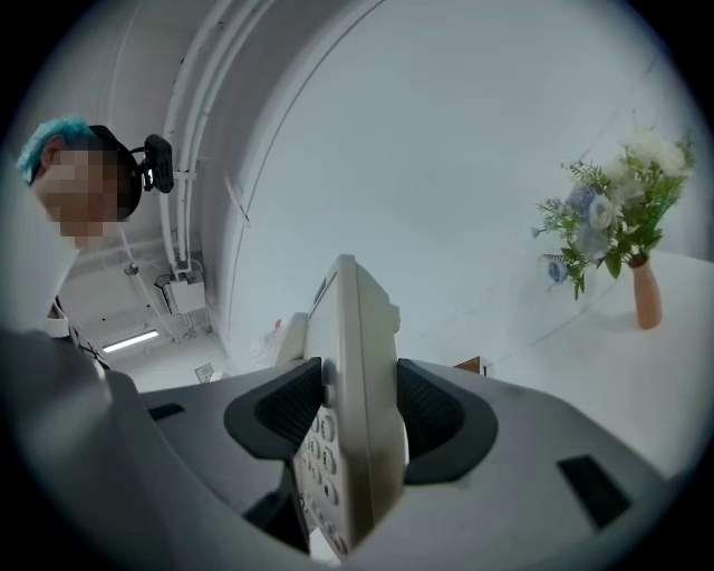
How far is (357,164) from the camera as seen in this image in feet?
1.65

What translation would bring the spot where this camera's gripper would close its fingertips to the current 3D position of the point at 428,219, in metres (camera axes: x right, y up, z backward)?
(0.203, 0.220, -0.318)

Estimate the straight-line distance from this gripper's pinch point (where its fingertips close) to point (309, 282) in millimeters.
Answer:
701

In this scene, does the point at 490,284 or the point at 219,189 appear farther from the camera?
the point at 219,189

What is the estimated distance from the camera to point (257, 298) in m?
1.20

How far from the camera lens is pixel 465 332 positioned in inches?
16.94

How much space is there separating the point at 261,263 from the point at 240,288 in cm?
64.9

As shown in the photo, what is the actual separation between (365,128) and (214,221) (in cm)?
218.5

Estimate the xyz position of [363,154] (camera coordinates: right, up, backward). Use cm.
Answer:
(2.0, 41.6, -48.1)

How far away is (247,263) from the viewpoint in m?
1.20

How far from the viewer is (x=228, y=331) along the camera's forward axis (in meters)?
2.36

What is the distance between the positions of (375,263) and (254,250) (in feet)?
3.07

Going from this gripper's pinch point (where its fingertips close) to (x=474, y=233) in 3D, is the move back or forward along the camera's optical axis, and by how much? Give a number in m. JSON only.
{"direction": "forward", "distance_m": 0.261}

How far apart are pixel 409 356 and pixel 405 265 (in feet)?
1.05

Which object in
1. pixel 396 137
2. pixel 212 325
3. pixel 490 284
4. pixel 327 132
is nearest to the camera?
pixel 490 284

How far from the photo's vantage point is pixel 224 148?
46.18 inches

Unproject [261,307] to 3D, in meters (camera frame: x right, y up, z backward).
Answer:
(-0.737, -0.209, -1.190)

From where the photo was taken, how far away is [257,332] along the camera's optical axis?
1.41m

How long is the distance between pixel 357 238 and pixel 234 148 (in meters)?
1.60

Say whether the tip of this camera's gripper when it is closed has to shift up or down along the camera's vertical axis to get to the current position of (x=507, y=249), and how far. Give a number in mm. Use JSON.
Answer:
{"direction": "up", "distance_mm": 129}

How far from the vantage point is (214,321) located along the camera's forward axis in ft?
10.56

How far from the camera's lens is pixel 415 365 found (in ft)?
0.27

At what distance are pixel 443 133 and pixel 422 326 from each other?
1.863ft

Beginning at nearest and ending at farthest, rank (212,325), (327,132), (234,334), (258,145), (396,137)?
(396,137) → (327,132) → (258,145) → (234,334) → (212,325)

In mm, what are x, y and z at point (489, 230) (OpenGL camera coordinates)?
(326, 123, -344)

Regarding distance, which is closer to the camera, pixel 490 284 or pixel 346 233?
pixel 490 284

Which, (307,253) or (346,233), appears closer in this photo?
(346,233)
